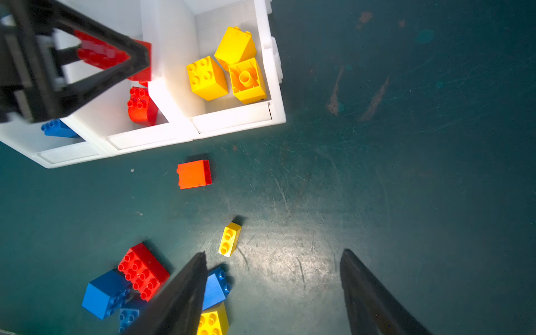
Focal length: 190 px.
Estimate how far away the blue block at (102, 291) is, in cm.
25.2
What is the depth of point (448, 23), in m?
0.21
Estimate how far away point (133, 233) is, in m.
0.28
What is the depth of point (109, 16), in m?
0.24
